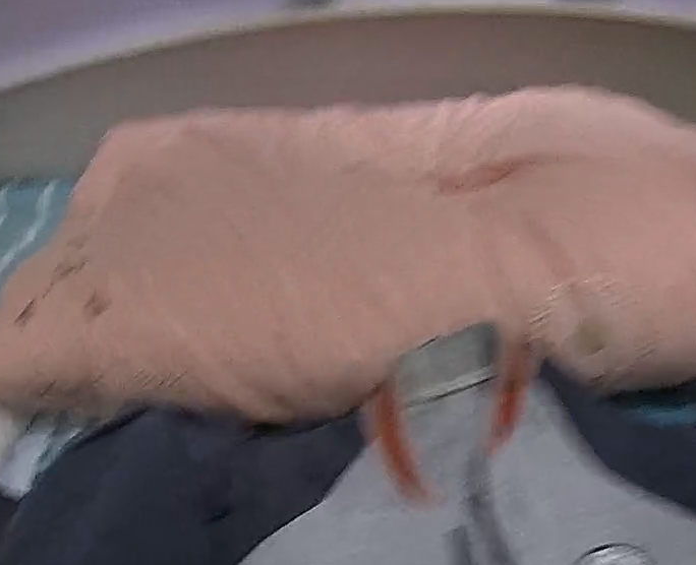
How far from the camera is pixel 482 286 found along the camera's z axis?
1.721 feet

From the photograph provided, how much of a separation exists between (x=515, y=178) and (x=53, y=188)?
0.823 metres

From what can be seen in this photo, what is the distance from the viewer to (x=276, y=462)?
48.0 cm

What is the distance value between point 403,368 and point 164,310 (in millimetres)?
207

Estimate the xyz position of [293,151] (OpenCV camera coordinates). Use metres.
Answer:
(-0.056, -0.143, 0.666)

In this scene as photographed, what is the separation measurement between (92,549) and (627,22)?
3.640 feet

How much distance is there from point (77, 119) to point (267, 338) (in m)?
0.751

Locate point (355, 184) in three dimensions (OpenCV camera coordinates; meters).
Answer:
(0.008, -0.096, 0.604)

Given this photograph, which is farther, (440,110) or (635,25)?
(635,25)

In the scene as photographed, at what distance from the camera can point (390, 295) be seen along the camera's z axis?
0.524 m

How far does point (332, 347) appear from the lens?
0.514 m

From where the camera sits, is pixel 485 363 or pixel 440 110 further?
pixel 440 110

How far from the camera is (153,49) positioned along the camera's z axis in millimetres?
906

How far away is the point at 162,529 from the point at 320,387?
0.698ft

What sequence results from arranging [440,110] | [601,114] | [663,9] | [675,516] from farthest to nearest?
[663,9]
[440,110]
[601,114]
[675,516]

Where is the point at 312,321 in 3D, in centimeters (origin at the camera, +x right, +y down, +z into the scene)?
(-2.9, 3.2, 51.7)

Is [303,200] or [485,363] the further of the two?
[303,200]

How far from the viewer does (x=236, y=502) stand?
0.446 meters

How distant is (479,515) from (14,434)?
0.438 m

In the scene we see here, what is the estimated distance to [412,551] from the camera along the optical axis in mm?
390

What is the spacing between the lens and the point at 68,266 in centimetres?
55.4

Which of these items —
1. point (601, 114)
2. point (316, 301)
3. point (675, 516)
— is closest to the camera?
point (675, 516)

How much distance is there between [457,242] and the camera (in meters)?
0.546
